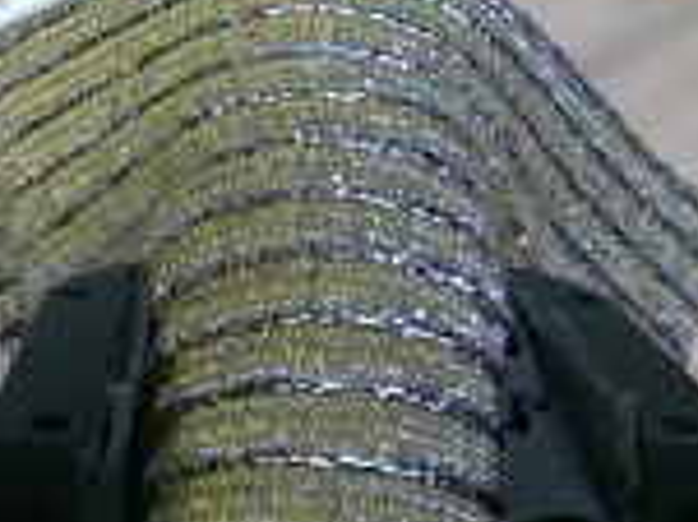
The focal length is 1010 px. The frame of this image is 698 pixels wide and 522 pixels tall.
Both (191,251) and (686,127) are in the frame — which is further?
(686,127)

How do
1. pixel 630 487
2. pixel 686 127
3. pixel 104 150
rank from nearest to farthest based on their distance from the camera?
pixel 630 487
pixel 104 150
pixel 686 127

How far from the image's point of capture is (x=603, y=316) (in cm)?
9.6

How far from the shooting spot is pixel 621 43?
24.9 cm

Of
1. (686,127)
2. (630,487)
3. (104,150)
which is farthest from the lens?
(686,127)

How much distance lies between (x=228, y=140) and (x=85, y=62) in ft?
0.098

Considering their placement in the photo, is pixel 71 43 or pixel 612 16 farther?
pixel 612 16

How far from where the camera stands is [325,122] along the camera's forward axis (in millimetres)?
99

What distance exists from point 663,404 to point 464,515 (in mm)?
18

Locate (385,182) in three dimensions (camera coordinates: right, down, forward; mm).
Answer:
(3, -7, 95)

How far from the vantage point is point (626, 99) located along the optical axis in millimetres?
240

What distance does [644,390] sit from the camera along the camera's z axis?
0.273 ft

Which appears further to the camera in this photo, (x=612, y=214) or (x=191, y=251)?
(x=612, y=214)

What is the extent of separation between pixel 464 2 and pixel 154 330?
0.059 m

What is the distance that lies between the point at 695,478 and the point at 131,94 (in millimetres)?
71

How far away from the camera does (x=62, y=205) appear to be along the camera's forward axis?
0.373 feet

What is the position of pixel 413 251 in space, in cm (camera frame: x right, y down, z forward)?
(0.6, -0.1, 9.2)

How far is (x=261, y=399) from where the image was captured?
0.273ft

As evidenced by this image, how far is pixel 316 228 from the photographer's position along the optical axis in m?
0.092

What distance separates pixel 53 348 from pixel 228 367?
15 millimetres

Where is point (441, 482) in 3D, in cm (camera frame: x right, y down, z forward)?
(0.7, 1.8, 8.1)

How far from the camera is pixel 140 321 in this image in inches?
3.57

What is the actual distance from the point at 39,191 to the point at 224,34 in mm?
29
